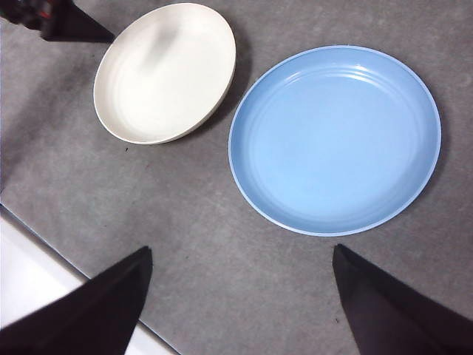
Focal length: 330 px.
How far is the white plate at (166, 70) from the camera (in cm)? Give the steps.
True size ≈ 20.0 cm
Opposite edges: (108, 131), (222, 17)
Apparent size = √((222 − 108)² + (131 − 17)²) = 161 px
Distance = focal length × true size ÷ apparent size = 330 × 20.0 ÷ 161 = 41.0 cm
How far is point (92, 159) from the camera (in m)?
0.445
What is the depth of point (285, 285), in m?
0.319
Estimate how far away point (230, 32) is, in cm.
40.6
